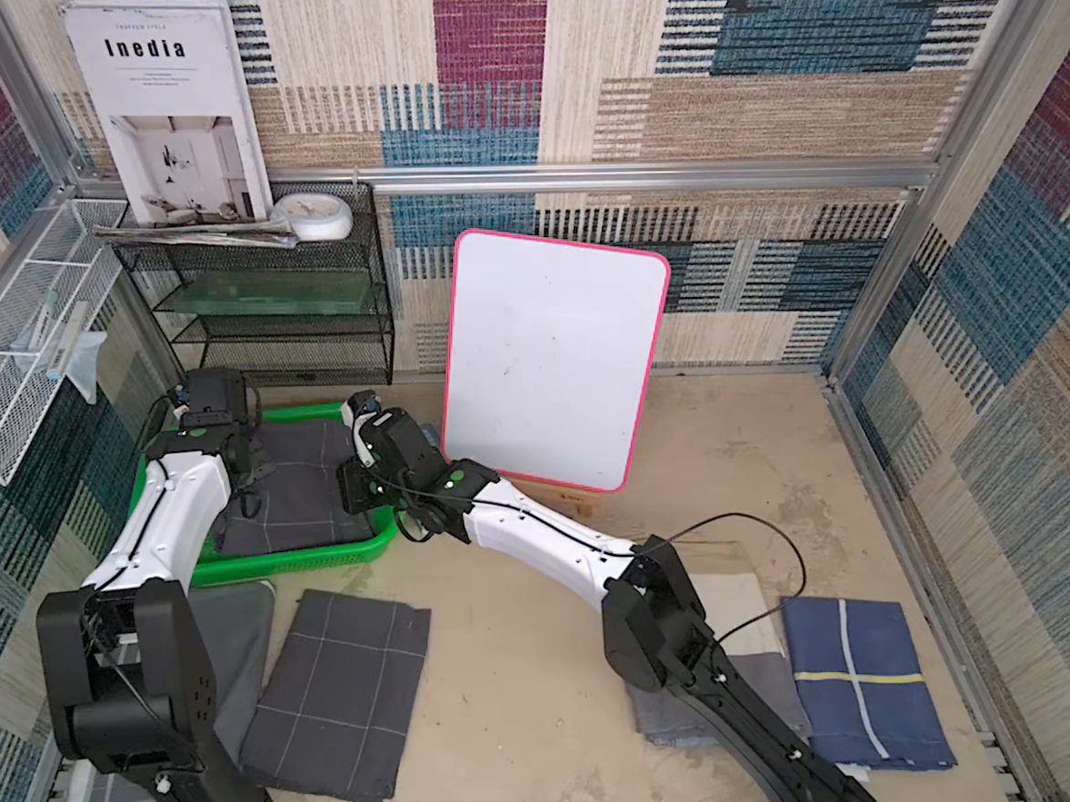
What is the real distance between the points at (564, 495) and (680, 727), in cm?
34.1
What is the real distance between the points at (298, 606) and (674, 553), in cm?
54.0
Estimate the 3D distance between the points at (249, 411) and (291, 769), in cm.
42.1
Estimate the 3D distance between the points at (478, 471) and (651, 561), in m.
0.210
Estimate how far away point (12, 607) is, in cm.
82.6
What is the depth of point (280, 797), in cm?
80.7
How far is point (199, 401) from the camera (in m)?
0.714
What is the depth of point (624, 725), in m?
0.848
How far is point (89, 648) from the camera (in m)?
0.501
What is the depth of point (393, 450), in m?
0.753
